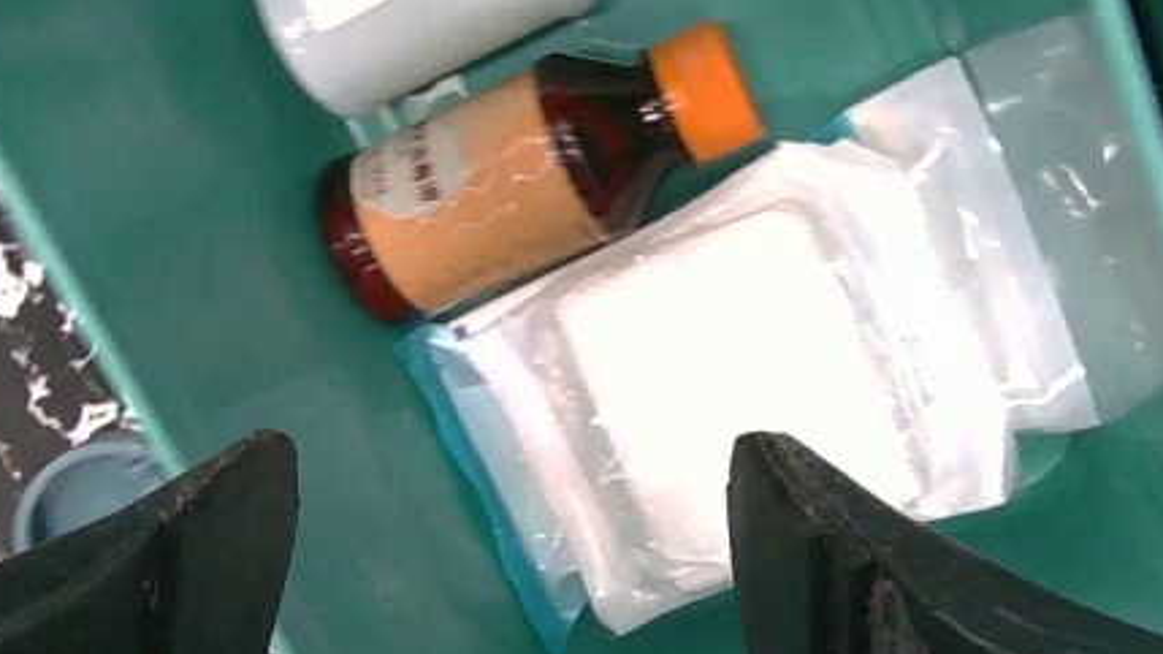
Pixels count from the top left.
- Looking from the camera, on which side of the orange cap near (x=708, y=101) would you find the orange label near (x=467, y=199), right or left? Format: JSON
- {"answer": "left"}
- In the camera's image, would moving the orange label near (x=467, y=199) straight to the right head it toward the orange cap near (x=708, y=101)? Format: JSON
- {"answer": "yes"}
